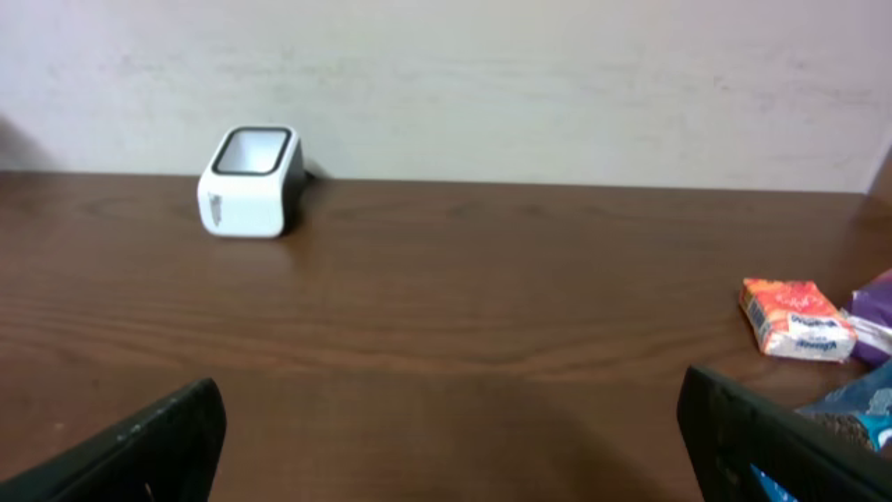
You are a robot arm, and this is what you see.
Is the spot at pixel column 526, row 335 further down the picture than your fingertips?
no
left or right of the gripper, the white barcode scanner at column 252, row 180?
left
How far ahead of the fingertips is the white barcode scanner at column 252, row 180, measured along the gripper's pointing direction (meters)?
about 0.369 meters
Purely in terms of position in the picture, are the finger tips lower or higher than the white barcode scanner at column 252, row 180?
lower
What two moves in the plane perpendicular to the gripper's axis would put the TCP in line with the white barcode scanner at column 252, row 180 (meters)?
left by 0.193 meters, then down by 0.055 meters
